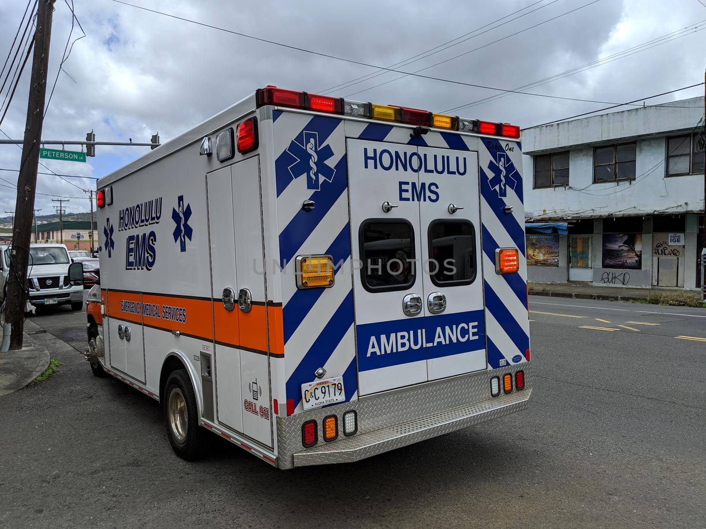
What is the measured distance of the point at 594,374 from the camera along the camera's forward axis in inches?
293

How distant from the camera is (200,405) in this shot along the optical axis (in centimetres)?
448

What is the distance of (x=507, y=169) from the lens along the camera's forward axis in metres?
4.85

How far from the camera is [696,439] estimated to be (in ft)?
16.4

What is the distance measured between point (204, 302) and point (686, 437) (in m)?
4.58

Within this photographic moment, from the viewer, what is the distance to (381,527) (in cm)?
360

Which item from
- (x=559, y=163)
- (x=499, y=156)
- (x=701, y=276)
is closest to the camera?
(x=499, y=156)

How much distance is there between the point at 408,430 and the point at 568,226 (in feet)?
74.0

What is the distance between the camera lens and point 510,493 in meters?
4.06

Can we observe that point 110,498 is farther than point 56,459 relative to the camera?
No

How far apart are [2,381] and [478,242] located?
7.41 m

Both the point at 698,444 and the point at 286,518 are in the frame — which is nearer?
the point at 286,518

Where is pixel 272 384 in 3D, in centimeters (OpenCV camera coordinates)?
(-54, 80, 361)

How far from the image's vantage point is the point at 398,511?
12.6 ft

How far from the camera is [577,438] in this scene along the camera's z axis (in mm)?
5094

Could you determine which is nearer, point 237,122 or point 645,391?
point 237,122

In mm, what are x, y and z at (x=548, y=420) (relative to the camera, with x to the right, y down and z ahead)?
(2030, 1623, 5609)

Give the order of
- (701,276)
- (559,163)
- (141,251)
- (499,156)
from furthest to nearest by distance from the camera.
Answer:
(559,163), (701,276), (141,251), (499,156)

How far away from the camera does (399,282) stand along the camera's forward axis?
4156 millimetres

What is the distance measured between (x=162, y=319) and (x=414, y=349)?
8.36 feet

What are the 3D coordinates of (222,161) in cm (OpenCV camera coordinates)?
(-98, -77, 405)

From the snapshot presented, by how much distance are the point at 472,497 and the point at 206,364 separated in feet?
7.62

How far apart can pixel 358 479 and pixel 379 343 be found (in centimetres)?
122
